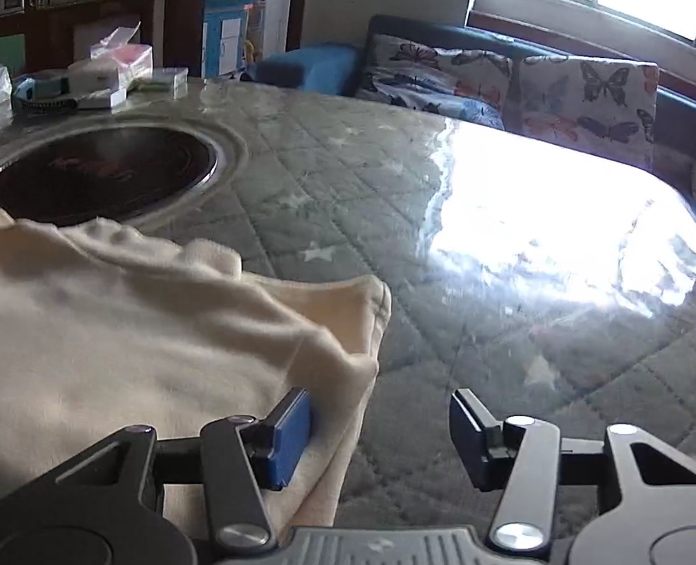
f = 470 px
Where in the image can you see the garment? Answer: (x=129, y=335)
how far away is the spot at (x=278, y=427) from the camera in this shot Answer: approximately 9.6 centimeters
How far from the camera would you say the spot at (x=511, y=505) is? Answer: approximately 6.2 centimeters
